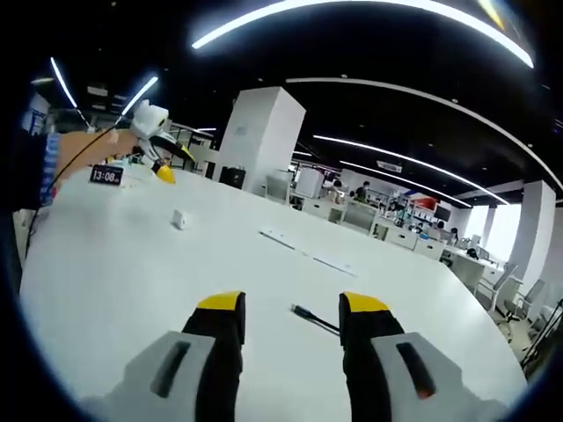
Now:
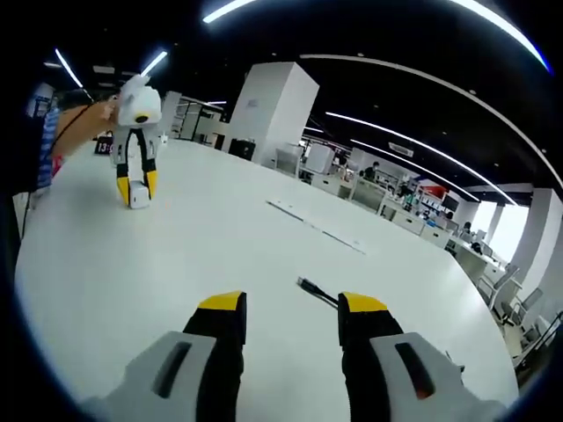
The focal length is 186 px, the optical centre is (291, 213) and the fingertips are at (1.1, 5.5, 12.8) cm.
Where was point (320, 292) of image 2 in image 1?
[313, 316]
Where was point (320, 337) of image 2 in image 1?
[316, 360]
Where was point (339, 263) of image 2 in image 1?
[330, 288]
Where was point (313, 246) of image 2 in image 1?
[305, 274]
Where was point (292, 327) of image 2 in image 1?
[288, 350]
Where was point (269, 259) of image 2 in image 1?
[264, 289]
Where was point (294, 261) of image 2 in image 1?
[287, 289]
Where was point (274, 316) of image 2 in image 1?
[271, 341]
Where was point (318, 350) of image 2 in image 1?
[314, 373]
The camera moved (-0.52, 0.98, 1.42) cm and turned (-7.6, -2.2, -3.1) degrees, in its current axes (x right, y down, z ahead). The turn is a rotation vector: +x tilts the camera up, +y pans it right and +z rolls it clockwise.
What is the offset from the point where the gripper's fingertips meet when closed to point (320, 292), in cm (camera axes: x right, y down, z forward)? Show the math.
In image 1: (313, 316)
Lens distortion: too large to triangulate
Depth ≈ 21.3 cm
Right of the camera ≈ 3.5 cm
Down from the camera ≈ 9.6 cm
From the fingertips = (right, down, depth) - fingertips = (3.5, 9.6, 21.3) - (1.1, 5.5, 12.8) = (2.4, 4.1, 8.5) cm
Is that point where the fingertips would close? no
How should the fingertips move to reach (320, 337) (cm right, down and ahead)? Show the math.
In image 1: (316, 360)
Lens distortion: too large to triangulate
Depth ≈ 15.1 cm
Right of the camera ≈ 2.8 cm
Down from the camera ≈ 12.0 cm
From the fingertips = (right, down, depth) - fingertips = (2.8, 12.0, 15.1) - (1.1, 5.5, 12.8) = (1.7, 6.5, 2.3) cm
Is that point where the fingertips would close? no
